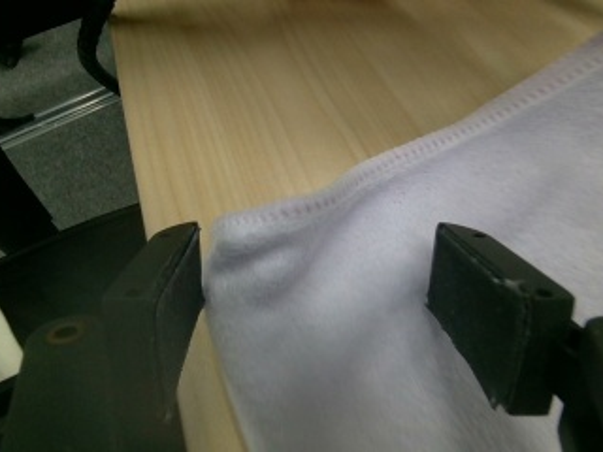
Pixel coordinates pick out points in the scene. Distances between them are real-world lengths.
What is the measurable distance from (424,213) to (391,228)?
0.046 feet

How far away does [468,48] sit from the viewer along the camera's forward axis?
0.178 meters

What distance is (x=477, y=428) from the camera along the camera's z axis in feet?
0.293

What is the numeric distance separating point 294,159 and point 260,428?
98mm

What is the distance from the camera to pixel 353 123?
0.163 m

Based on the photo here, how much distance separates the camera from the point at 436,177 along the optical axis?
13.9cm

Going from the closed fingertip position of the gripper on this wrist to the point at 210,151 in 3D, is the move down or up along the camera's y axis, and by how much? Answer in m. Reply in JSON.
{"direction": "up", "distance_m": 0.037}

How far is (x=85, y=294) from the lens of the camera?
0.268 meters

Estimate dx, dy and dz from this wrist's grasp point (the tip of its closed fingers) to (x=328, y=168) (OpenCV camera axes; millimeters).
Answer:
(7, -28, 41)

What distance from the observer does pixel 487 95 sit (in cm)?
16.6

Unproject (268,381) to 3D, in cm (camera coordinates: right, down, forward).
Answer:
(-0.8, 3.6, 9.4)

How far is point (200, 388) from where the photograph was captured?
0.099 meters

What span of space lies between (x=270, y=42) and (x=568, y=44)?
12.8 cm

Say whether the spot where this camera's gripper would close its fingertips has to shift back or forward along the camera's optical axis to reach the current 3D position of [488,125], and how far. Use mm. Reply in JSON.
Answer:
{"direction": "forward", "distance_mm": 39}

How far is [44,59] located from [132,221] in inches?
54.65

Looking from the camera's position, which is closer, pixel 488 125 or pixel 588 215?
pixel 588 215

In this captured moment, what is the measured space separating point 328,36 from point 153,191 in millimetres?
107

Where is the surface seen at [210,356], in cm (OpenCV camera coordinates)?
(-2.4, 3.4, 10.4)

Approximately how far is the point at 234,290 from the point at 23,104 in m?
1.496

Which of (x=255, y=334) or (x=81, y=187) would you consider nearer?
(x=255, y=334)

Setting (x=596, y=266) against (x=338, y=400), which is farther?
(x=596, y=266)

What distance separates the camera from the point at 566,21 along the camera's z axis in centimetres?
18.2

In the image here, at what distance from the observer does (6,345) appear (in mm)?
199

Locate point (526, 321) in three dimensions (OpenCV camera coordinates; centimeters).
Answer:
(3.8, 1.6, 7.2)

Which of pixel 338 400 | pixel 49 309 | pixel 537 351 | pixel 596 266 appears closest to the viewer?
pixel 537 351

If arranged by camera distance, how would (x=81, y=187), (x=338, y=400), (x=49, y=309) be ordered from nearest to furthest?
(x=338, y=400)
(x=49, y=309)
(x=81, y=187)

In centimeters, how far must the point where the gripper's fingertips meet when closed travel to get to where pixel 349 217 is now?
2.0
